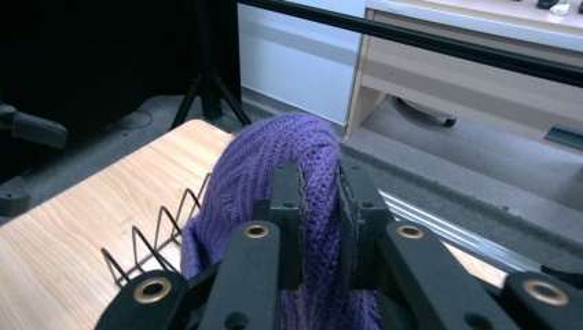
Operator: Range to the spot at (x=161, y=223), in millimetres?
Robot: I'd estimate 497 millimetres.
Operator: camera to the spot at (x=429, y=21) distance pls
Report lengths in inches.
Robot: That's 43.8 inches.
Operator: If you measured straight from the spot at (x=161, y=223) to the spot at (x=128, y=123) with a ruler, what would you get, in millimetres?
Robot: The distance is about 1447 millimetres.
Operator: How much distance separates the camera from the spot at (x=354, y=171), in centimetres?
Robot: The spot at (x=354, y=171) sits about 9.9 centimetres away.
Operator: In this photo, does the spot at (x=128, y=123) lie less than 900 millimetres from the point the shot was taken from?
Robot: no
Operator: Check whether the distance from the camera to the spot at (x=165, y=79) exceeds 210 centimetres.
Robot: no
